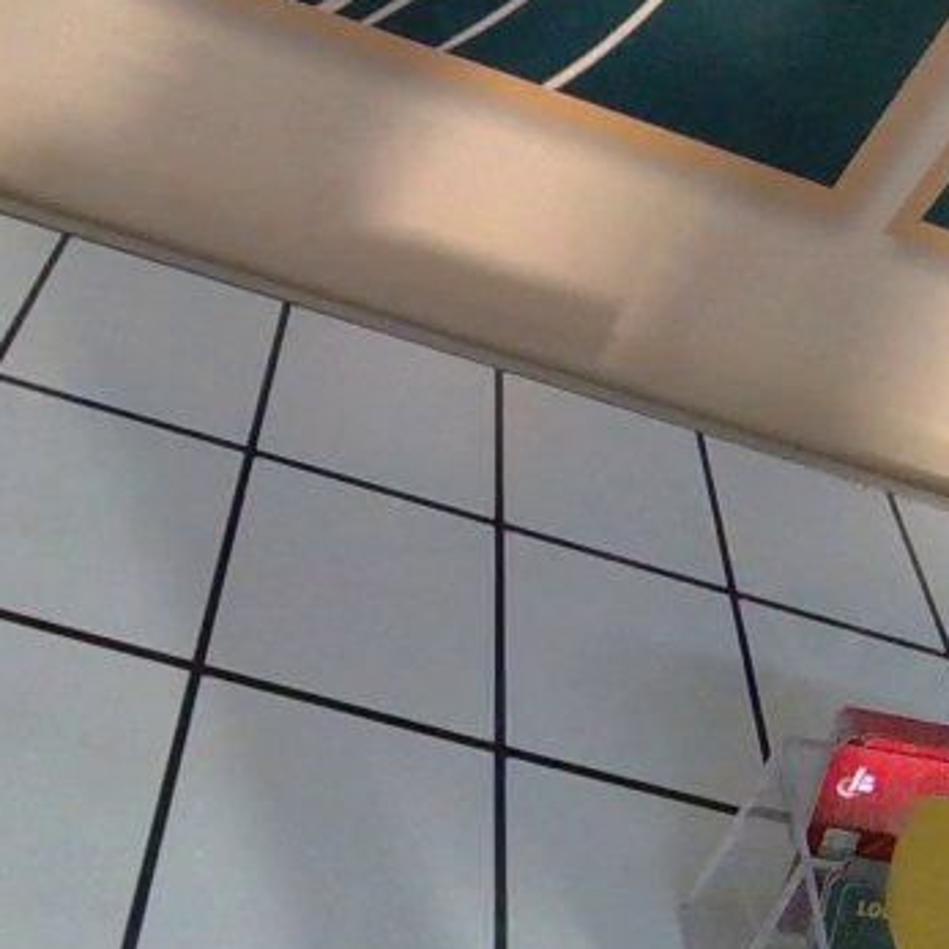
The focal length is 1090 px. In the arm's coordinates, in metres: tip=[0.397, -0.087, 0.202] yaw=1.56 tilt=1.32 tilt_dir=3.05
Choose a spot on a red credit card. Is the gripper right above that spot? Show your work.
Red credit card: pixel (895, 764)
Where the gripper would land: below the picture
Offset right in the picture ≈ 0.190 m
Offset up in the picture ≈ 0.113 m
Picture right, in the arm's axes = (cos(yaw), sin(yaw)) = (cos(1.56), sin(1.56)) = (0.011, 1.000)
Picture up, in the arm's axes = (-sin(yaw), cos(yaw)) = (-1.000, 0.011)
Move = offset right * picture right + offset up * picture up = 0.190 * (0.011, 1.000) + 0.113 * (-1.000, 0.011) = (-0.111, 0.191) m
Target = tip + move = (0.397, -0.087) + (-0.111, 0.191) = (0.286, 0.104) m
Distance to move = sqrt((-0.111)^2 + 0.191^2) = 0.221 m
Lined up (within 0.02 m)? 0.221 >= 0.02, so no
